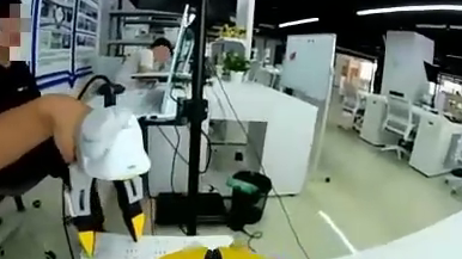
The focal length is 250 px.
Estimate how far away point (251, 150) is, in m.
2.018
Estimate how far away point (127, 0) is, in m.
4.844
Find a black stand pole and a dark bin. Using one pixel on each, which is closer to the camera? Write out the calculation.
Black stand pole: at (198, 109), depth ≈ 73.4 cm
Dark bin: at (249, 204), depth ≈ 155.8 cm
Comparison: 73.4 < 155.8
Closer to the camera: black stand pole
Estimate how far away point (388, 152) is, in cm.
326.3
